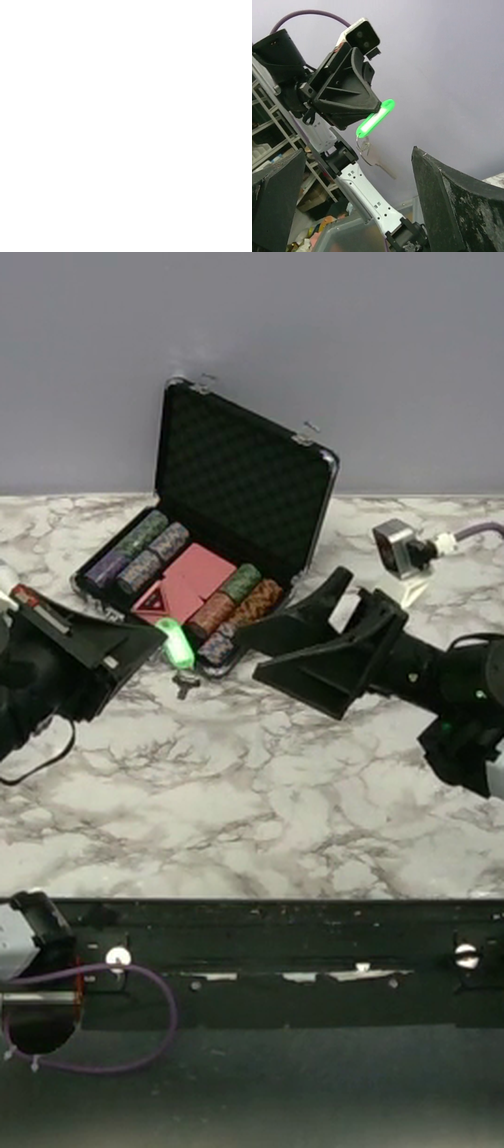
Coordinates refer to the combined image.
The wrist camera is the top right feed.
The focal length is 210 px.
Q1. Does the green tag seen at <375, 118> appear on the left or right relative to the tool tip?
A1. Right.

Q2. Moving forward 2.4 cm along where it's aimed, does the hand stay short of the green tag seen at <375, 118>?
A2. Yes.

